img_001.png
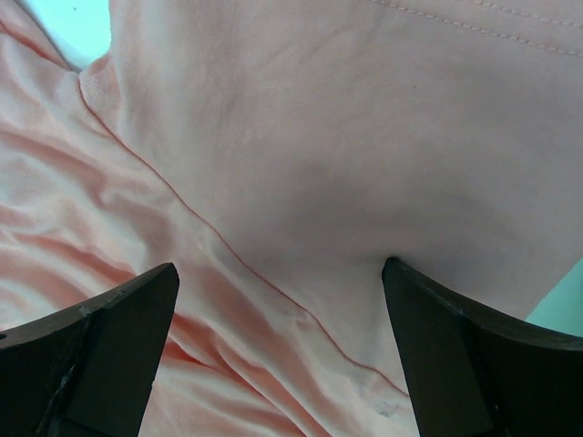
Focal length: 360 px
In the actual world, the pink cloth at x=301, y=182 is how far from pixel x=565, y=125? approximately 8.8 cm
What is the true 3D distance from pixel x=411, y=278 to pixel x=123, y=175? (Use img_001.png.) approximately 13.2 cm
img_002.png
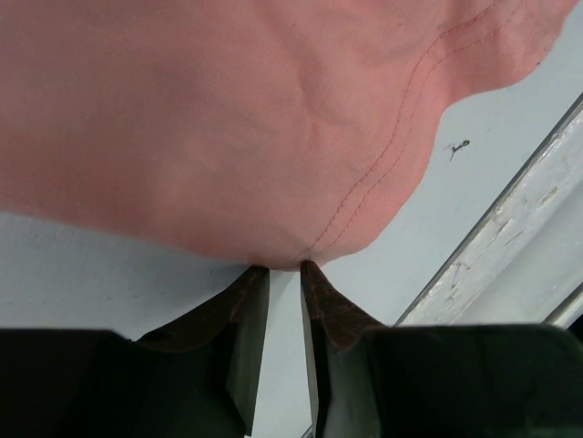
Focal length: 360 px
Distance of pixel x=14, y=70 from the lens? approximately 7.2 cm
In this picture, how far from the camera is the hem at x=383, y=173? approximately 13.0 cm
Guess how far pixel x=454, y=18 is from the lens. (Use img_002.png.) approximately 10.2 cm
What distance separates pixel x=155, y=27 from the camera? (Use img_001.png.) approximately 13.1 cm
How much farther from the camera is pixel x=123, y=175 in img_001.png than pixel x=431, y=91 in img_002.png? 4.5 cm
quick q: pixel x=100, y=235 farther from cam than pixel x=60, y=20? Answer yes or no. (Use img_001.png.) yes
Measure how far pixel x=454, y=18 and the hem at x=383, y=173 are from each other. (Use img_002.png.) approximately 5.2 cm
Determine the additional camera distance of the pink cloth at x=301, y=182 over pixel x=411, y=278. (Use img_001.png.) approximately 2.2 cm
